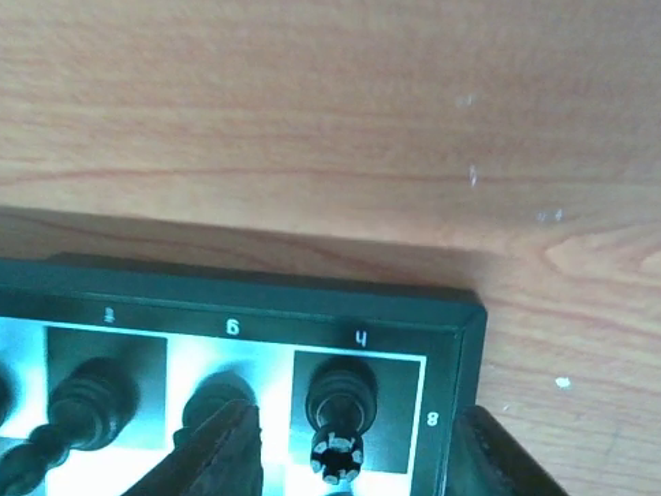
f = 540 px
### Find the depth of the spot at x=51, y=228. (Unit: inches)
5.9 in

### Say the depth of the spot at x=512, y=462. (Unit: inches)
2.7 in

### Calculate the distance from the spot at x=205, y=467 to the spot at x=51, y=228. (Unit: inches)
4.2 in

### Under 2 in from the camera, the spot at x=70, y=26? Return a boolean.
false

### Tell me the distance from the viewpoint to the spot at x=32, y=241. (Unit: inches)
5.9 in

